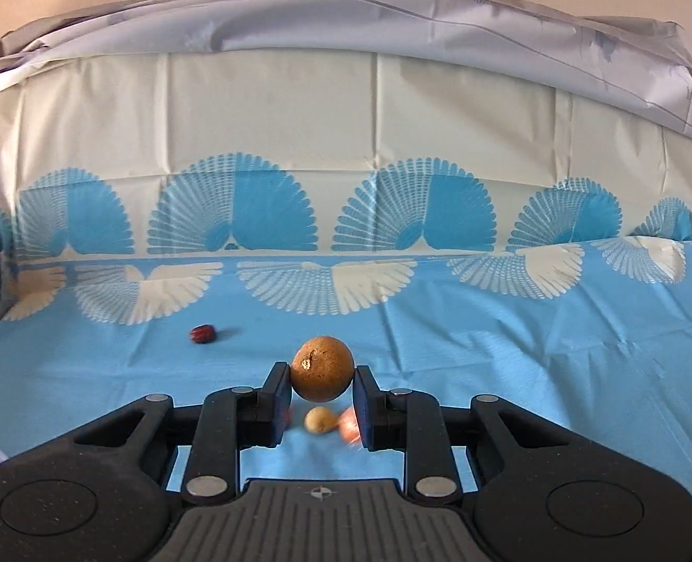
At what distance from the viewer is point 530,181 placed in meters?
0.59

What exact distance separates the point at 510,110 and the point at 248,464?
0.61 metres

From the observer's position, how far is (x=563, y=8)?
1.927 feet

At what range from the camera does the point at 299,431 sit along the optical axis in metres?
0.34

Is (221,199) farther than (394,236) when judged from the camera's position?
No

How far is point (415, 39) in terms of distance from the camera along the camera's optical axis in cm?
48.9

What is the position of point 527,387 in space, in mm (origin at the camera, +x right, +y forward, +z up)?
(192, 367, -111)

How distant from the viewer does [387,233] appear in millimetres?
607

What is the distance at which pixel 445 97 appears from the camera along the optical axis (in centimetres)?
53.7

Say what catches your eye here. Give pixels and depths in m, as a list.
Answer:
- round brown fruit (322, 368): 0.130 m

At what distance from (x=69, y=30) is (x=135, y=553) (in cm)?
76.5

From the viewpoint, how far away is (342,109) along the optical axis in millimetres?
537

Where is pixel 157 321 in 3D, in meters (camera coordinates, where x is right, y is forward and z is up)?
(-0.255, 0.484, -0.055)

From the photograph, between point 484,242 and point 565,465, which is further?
point 484,242

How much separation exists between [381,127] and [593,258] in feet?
1.37

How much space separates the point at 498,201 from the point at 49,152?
76.4cm

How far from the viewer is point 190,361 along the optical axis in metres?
0.42
